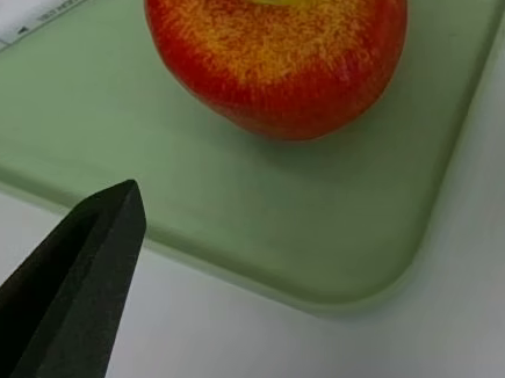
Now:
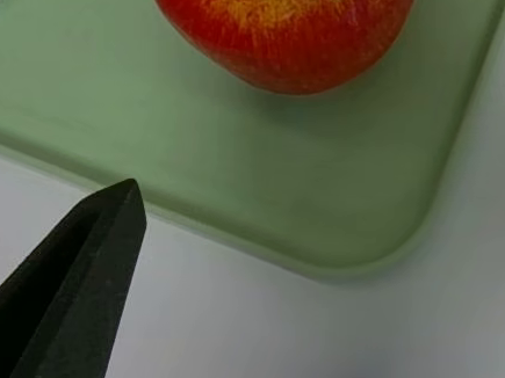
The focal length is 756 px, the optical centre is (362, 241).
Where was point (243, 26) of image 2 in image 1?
[242, 82]
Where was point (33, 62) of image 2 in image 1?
[41, 106]
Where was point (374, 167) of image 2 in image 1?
[366, 207]
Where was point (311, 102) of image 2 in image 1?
[306, 145]
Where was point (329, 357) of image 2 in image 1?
out of view
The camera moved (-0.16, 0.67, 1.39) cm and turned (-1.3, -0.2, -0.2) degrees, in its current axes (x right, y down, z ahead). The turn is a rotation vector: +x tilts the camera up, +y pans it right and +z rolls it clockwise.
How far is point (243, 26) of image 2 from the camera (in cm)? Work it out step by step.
Same point in image 1: (242, 82)
Lens distortion: small
Without the rotation = (242, 82) rotated by (1.3, 0.2, 0.2) degrees = (245, 64)
Shift in y = 64 - 26 = 38 px
Pixels from centre = 64 - 241 = -177 px
Depth = (focal length * move down - pixels from centre * move ahead) / shift = (756 * 0.67 - (-177) * 1.39) / 38 = (506.52 - (-246.03)) / 38 = 752.55 / 38 = 19.8 cm
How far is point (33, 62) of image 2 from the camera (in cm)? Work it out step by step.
Same point in image 1: (41, 106)
Lens distortion: small
Without the rotation = (41, 106) rotated by (1.3, 0.2, 0.2) degrees = (43, 87)
Shift in y = 87 - 62 = 25 px
Pixels from centre = 87 - 241 = -154 px
Depth = (focal length * move down - pixels from centre * move ahead) / shift = (756 * 0.67 - (-154) * 1.39) / 25 = (506.52 - (-214.06)) / 25 = 720.58 / 25 = 28.8 cm
